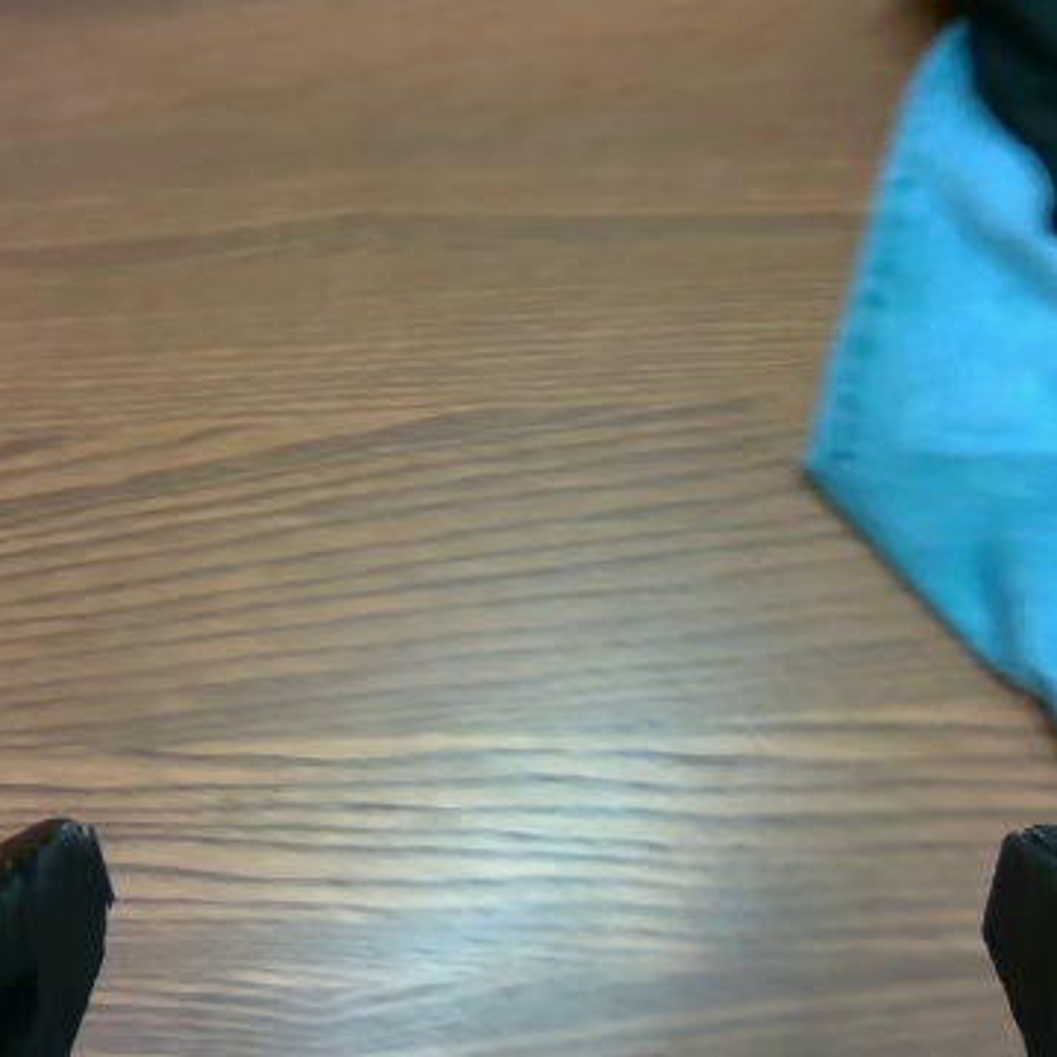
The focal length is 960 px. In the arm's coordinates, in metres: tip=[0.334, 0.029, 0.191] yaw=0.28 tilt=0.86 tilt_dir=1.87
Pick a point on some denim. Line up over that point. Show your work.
Denim: pixel (996, 468)
Where the gripper would land: (564, 928)
Gap right in the picture ≈ 0.146 m
Gap up in the picture ≈ 0.144 m
Picture right, in the arm's axes = (cos(yaw), sin(yaw)) = (cos(0.28), sin(0.28)) = (0.961, 0.276)
Picture up, in the arm's axes = (-sin(yaw), cos(yaw)) = (-0.276, 0.961)
Move = gap right × picture right + gap up × picture up = 0.146 × (0.961, 0.276) + 0.144 × (-0.276, 0.961) = (0.101, 0.179) m
New position = tip + move = (0.334, 0.029) + (0.101, 0.179) = (0.435, 0.208) m
Distance to move = √(0.101² + 0.179²) = 0.206 m
Lined up before the move (within 0.02 m)? 0.206 ≥ 0.02, so no
